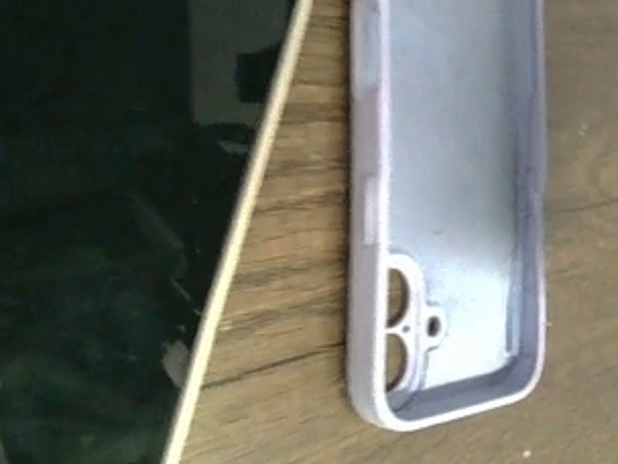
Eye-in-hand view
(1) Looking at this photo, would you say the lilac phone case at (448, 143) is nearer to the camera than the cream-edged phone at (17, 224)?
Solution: nope
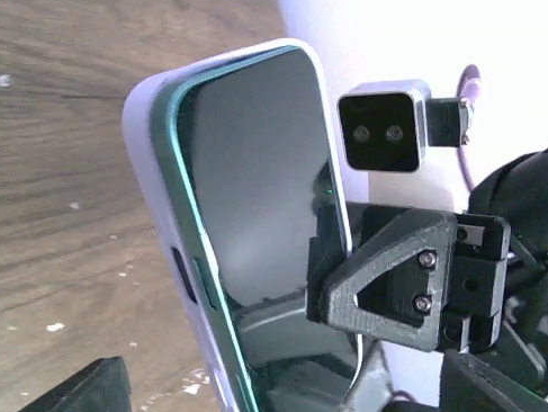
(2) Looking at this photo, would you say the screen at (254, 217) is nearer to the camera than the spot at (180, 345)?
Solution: yep
